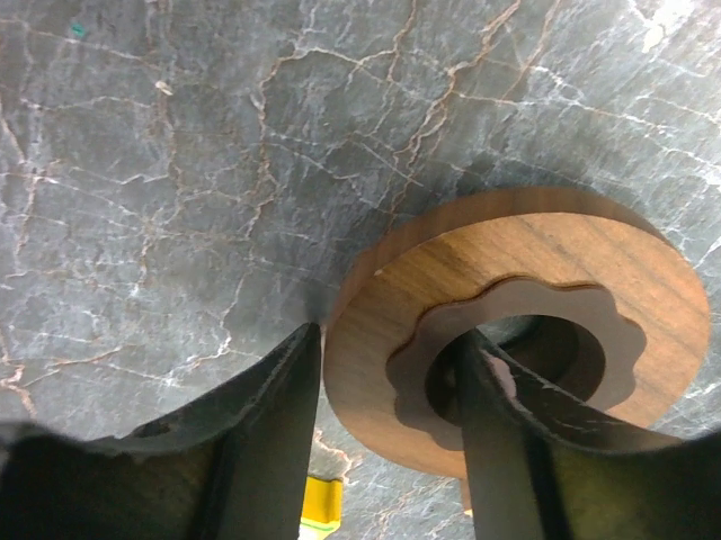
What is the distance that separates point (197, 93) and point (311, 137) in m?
0.026

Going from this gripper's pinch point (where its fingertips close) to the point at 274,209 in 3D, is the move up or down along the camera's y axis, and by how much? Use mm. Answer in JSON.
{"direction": "up", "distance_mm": 35}

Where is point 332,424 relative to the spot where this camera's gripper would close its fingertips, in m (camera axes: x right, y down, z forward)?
(-0.018, 0.039, 0.033)

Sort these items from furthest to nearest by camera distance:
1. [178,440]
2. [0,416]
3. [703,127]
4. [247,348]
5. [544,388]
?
1. [0,416]
2. [247,348]
3. [703,127]
4. [544,388]
5. [178,440]

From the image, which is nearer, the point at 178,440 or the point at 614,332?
the point at 178,440

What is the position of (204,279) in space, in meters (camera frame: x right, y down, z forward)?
(-0.044, 0.003, 0.142)

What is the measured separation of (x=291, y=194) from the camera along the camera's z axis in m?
0.125

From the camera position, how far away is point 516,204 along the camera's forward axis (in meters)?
0.102

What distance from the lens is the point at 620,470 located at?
4.3cm

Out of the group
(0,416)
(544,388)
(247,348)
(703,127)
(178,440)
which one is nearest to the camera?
(178,440)

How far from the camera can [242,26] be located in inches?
4.01

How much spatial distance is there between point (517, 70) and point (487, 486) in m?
0.089

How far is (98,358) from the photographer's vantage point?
16.3 centimetres

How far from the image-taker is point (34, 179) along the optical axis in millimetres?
124

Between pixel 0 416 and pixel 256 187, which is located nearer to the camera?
pixel 256 187

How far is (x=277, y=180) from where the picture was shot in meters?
0.123

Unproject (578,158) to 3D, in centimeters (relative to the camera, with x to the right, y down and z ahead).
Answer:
(5.4, -2.8, 11.7)

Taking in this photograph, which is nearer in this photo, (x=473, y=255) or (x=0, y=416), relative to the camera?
(x=473, y=255)

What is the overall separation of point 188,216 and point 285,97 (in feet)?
0.138

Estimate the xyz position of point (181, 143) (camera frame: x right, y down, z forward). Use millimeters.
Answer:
(-42, -30, 118)

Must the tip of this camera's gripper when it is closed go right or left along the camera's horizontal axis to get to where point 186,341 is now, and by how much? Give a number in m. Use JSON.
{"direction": "left", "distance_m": 0.063}

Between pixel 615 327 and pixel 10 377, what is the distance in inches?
7.40

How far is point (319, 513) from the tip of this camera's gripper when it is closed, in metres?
0.093

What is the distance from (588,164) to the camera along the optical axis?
4.63 inches

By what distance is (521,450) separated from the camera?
0.233ft

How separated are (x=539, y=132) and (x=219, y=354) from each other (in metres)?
0.117

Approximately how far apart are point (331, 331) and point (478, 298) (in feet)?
0.117
